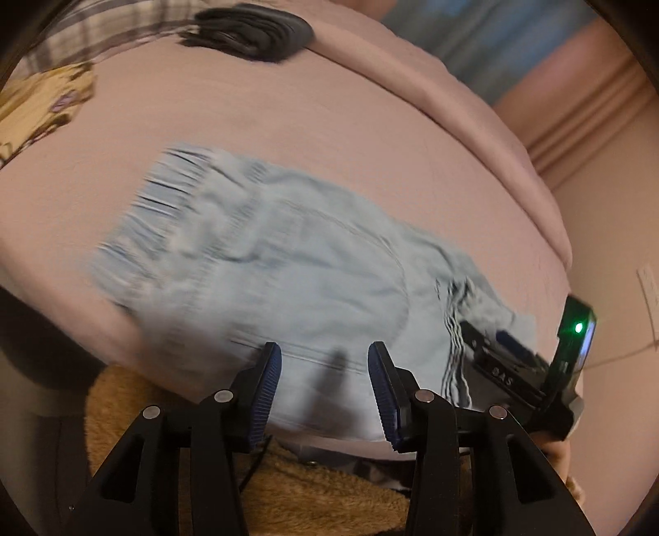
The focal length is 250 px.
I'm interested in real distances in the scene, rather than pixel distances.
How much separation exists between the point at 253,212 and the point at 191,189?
0.056 metres

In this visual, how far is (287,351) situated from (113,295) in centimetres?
12.5

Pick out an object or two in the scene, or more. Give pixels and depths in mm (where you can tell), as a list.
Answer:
- jeans (288, 272): 166 mm
- brown plush rug (309, 495)
- wall (618, 231)

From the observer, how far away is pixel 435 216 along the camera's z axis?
0.324 meters

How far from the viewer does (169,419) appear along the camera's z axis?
0.063 m

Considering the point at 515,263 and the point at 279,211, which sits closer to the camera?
the point at 279,211

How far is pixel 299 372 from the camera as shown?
0.488 ft

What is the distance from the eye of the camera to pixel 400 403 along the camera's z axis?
0.075m

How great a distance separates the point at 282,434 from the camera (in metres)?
0.143

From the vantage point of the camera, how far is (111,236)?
13.8 cm

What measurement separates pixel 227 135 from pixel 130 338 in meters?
0.214

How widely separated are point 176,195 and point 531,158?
1863 millimetres

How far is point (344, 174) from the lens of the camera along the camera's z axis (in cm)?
27.2

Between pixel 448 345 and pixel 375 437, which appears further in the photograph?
pixel 448 345

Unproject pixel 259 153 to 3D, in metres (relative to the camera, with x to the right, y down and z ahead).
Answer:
(-0.070, -0.131, 0.230)

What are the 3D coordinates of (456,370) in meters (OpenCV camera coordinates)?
(0.121, 0.083, 0.210)

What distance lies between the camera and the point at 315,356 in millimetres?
155
